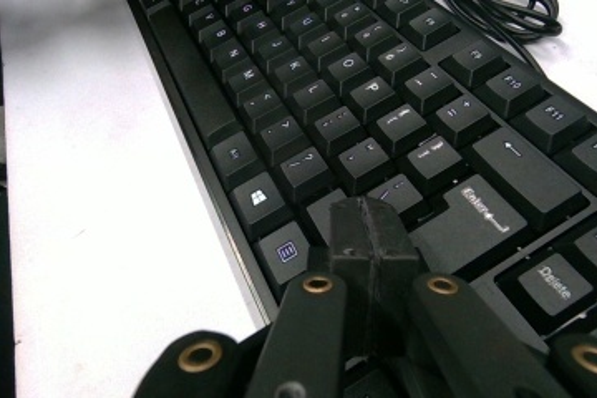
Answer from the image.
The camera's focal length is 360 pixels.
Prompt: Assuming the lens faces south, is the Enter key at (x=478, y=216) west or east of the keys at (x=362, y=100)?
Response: west

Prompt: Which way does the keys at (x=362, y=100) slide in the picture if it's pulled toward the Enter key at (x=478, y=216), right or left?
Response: right

